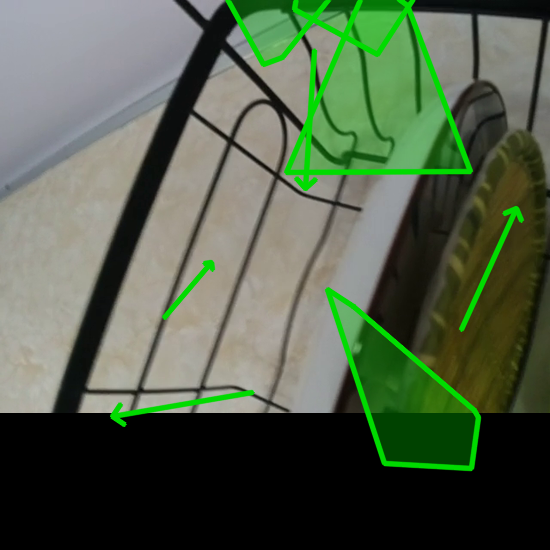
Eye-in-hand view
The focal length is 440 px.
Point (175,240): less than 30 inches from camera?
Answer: yes
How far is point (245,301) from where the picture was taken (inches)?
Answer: 12.4 inches
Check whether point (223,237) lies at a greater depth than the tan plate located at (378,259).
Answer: yes
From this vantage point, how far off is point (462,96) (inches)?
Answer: 4.1 inches
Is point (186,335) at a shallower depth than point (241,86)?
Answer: yes
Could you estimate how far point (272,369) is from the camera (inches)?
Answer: 11.4 inches
